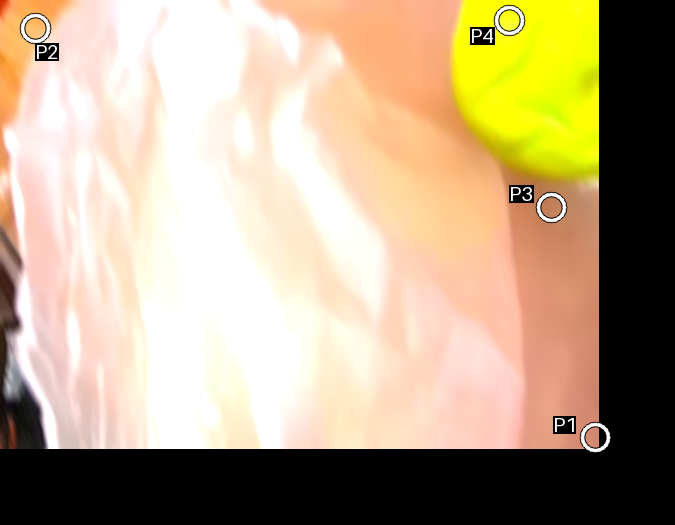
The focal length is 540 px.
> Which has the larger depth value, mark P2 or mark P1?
Looks like mark P2.
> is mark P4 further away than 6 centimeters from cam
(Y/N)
Y
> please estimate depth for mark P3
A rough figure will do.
It's about 18 centimeters away.
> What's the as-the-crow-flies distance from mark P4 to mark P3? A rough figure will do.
Around 7 centimeters, point to point.
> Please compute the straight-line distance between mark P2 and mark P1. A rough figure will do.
Estimated: 45 centimeters.
